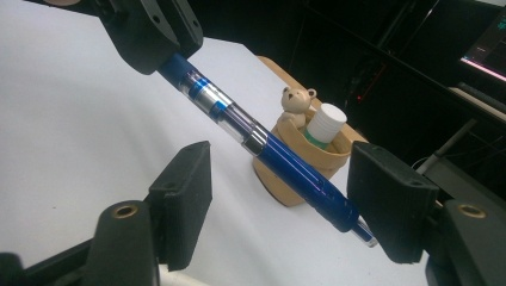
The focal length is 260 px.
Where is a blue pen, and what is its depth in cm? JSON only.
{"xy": [296, 172], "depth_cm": 8.8}
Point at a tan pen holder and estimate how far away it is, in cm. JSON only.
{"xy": [327, 160], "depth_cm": 22.7}
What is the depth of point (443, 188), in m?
1.47
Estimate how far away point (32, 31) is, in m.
0.33
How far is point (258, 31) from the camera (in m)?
1.37
